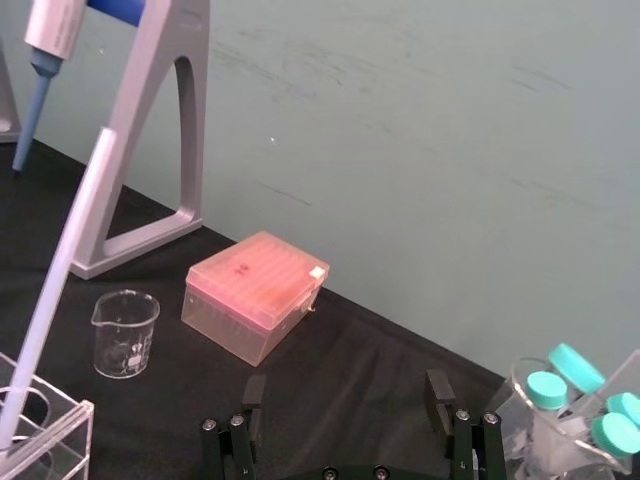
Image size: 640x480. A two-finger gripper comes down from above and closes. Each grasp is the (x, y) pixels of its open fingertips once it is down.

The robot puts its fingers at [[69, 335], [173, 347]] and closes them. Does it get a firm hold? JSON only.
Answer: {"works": true}

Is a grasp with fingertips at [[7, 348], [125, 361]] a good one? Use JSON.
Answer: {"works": false, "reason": "finger_hits_object"}

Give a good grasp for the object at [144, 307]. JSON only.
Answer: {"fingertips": [[72, 338], [169, 339]]}

